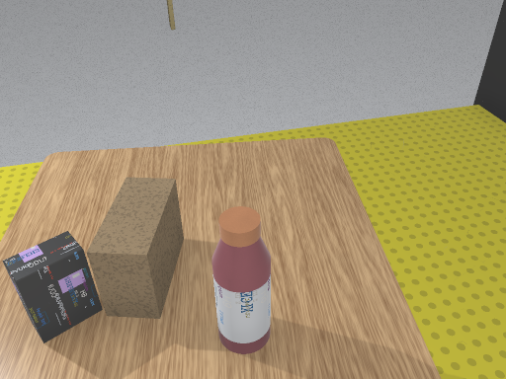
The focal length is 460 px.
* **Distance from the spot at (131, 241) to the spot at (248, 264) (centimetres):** 11 cm
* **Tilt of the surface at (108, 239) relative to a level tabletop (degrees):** 0 degrees
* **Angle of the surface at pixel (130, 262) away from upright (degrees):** 0 degrees
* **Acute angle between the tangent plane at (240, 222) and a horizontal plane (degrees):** 0 degrees
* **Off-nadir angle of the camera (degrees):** 54 degrees
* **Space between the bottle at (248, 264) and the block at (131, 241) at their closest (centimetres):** 6 cm
